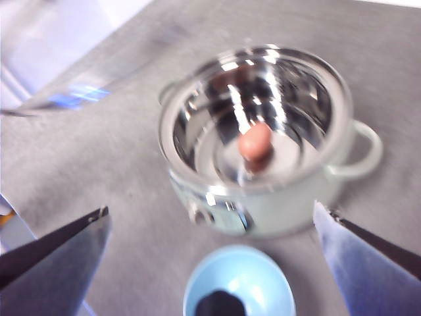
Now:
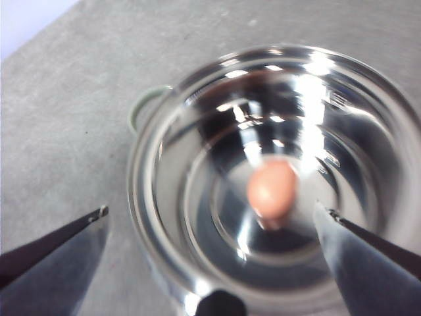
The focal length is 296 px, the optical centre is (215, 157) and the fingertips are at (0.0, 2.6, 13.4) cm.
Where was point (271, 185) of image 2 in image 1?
[254, 138]
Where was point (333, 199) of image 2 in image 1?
[298, 151]
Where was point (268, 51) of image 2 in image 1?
[244, 51]
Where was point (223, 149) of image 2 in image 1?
[223, 123]
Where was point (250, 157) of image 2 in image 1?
[242, 127]
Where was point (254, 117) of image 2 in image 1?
[243, 100]
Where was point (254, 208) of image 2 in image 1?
[244, 155]
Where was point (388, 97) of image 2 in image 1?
[322, 70]
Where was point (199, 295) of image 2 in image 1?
[214, 194]
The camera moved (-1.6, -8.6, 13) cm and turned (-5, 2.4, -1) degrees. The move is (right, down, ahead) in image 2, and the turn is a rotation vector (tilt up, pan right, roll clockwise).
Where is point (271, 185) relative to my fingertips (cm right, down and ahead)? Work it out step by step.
Match in image 1: (254, 138)
Lens distortion: small
Corrected for the turn = (254, 138) rotated by (5, -2.4, 1) degrees = (242, 113)
Disparity in y = 113 - 185 = -72 px
Pixels from centre = 113 - 157 = -44 px
Depth = (focal length * move down - pixels from centre * move ahead) / disparity = (296 * (-8.6) - (-44) * 13) / (-72) = (-2545.6 - (-572)) / (-72) = -1973.6 / (-72) = 27.4 cm
Right of the camera = (x - centre x) * depth / focal length = (271 - 215) * 27.4 / 296 = 5.2 cm
Down from the camera = (y - centre y) * depth / focal length = (185 - 157) * 27.4 / 296 = 2.6 cm
Offset = (right, down, depth) - fingertips = (5.2, 2.6, 27.4) - (0.0, 2.6, 13.4) = (5.2, 0.0, 14.0) cm
Is that point where the fingertips would close? no
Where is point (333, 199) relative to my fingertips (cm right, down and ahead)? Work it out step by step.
Match in image 1: (298, 151)
Lens distortion: small
Corrected for the turn = (298, 151) rotated by (5, -2.4, 1) degrees = (285, 127)
Disparity in y = 127 - 199 = -72 px
Pixels from centre = 127 - 157 = -30 px
Depth = (focal length * move down - pixels from centre * move ahead) / disparity = (296 * (-8.6) - (-30) * 13) / (-72) = (-2545.6 - (-390)) / (-72) = -2155.6 / (-72) = 29.9 cm
Right of the camera ≈ 11.8 cm
Down from the camera ≈ 4.3 cm
Offset = (right, down, depth) - fingertips = (11.8, 4.3, 29.9) - (0.0, 2.6, 13.4) = (11.8, 1.7, 16.5) cm
Is that point where the fingertips would close? no
